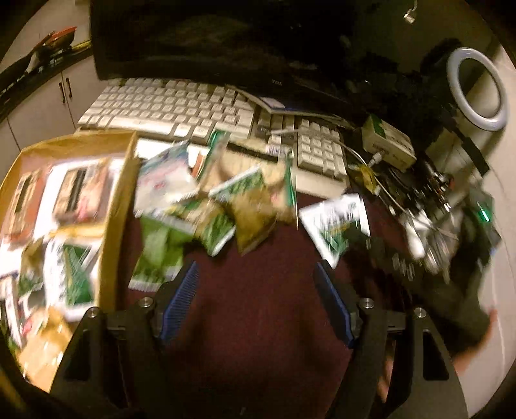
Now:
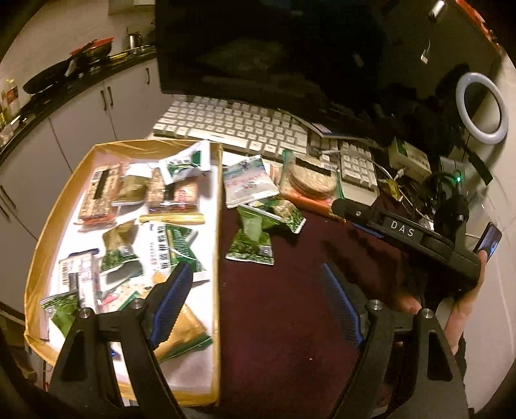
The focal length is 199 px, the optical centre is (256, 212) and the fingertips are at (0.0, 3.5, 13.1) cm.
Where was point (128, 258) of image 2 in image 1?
[34, 284]
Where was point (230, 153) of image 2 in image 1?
[153, 141]
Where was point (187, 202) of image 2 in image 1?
[88, 212]
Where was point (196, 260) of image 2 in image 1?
[89, 290]
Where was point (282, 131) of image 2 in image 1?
[221, 110]
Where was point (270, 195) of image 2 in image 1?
[186, 195]
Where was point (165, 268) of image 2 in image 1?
[62, 300]
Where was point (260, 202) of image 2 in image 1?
[173, 206]
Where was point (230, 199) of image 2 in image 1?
[139, 203]
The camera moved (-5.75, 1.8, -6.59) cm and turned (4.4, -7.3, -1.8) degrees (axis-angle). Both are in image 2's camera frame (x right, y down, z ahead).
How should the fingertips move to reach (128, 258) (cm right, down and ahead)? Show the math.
In image 1: (34, 284)
Lens distortion: too large to triangulate
Estimated depth ≈ 16.4 cm
Right of the camera ≈ -12.7 cm
Down from the camera ≈ 4.5 cm
Offset = (right, down, depth) − fingertips = (-12.7, 4.5, 16.4) − (0.0, 3.5, 13.1) = (-12.7, 1.0, 3.3) cm
Between the fingers? no
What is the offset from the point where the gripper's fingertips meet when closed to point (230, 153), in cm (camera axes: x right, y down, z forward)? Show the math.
In image 1: (153, 141)
Lens distortion: too large to triangulate
Estimated depth ≈ 30.6 cm
Right of the camera ≈ -4.2 cm
Down from the camera ≈ -9.6 cm
Offset = (right, down, depth) − fingertips = (-4.2, -9.6, 30.6) − (0.0, 3.5, 13.1) = (-4.2, -13.1, 17.5) cm
Between the fingers? no
